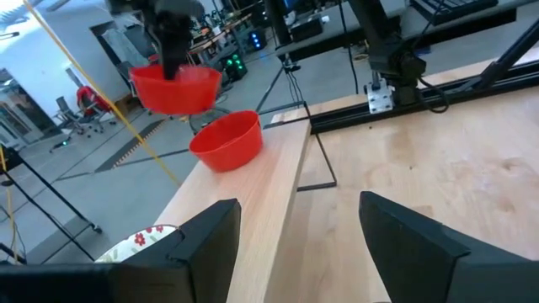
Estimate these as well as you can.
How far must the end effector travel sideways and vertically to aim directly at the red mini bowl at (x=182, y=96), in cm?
Lining up the fingers on the red mini bowl at (x=182, y=96) means moving them 12.8 cm to the left and 0.6 cm up.

